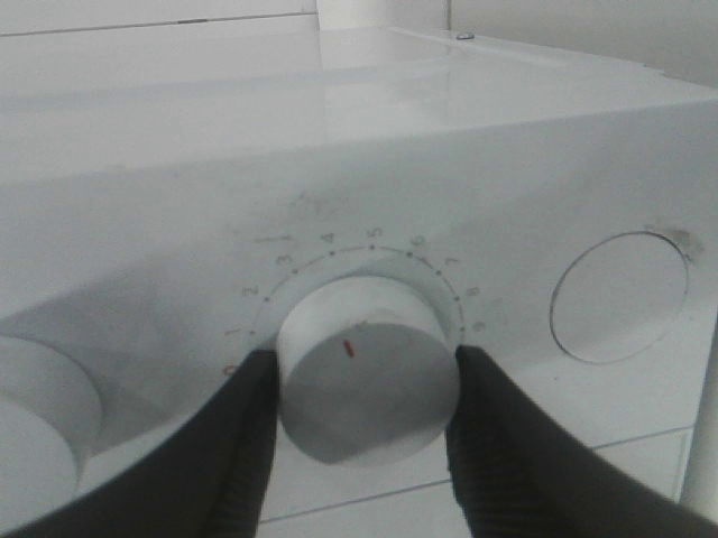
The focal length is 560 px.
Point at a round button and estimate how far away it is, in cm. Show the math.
Pixel: (367, 364)
Opposite edges: (362, 276), (374, 464)
Apparent size = sqrt((374 - 362)^2 + (464 - 276)^2) = 188 px
Actual size ≈ 3.8 cm
Depth = focal length * actual size / apparent size = 560 * 3.8 / 188 = 11.3 cm
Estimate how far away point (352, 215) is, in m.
0.112
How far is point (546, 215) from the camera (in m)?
0.121
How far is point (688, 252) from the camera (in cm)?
13.2
